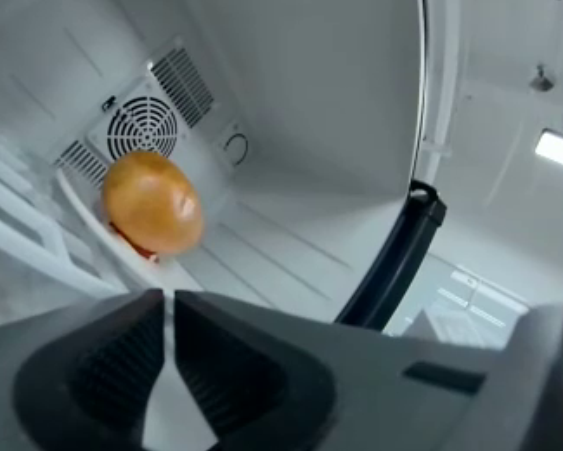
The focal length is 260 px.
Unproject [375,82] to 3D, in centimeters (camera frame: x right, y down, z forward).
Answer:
(8.4, -11.0, 20.5)

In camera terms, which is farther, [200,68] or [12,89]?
[200,68]

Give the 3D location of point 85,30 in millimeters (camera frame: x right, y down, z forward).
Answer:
(-147, -158, 130)

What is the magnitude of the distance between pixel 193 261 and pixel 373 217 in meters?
0.226

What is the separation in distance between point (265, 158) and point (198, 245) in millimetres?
161

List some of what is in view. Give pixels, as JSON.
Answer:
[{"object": "bun", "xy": [153, 203]}]

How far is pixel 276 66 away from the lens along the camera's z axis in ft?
0.776

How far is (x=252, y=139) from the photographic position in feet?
1.179

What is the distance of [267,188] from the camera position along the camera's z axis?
36.8cm

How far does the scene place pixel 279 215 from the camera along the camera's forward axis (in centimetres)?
34.5

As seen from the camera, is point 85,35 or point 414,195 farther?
point 414,195

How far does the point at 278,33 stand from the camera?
19.8 cm

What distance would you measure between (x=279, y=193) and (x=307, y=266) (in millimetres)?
104

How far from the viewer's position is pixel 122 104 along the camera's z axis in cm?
18.8

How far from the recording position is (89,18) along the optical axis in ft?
0.416

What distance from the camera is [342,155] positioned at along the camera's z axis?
308 millimetres

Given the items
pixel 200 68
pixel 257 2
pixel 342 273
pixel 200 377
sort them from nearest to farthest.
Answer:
pixel 200 377 → pixel 257 2 → pixel 200 68 → pixel 342 273

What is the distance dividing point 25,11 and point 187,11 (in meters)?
0.159
